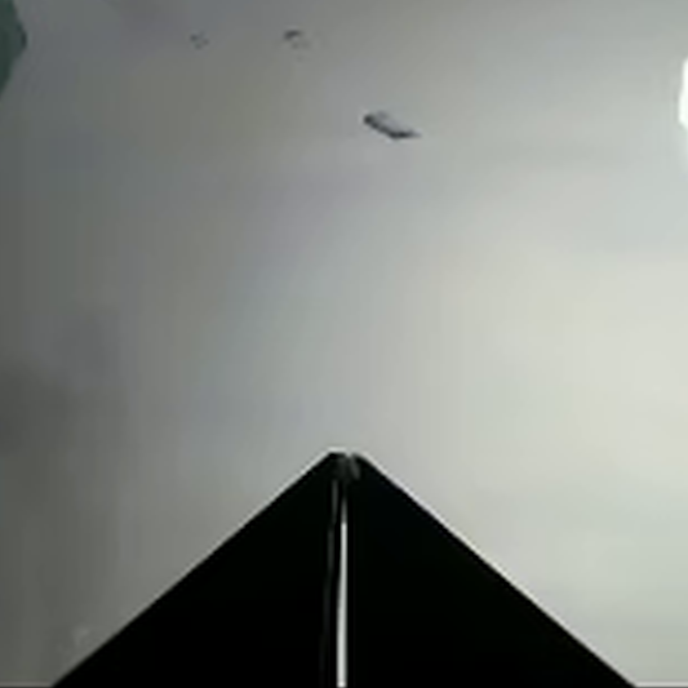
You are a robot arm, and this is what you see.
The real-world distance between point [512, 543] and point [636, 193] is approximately 15.2 centimetres.
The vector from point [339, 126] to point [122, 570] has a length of 22.4 centimetres.
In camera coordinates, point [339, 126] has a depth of 47.7 centimetres.
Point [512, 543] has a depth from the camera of 40.5 centimetres.
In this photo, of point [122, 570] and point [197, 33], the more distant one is point [197, 33].
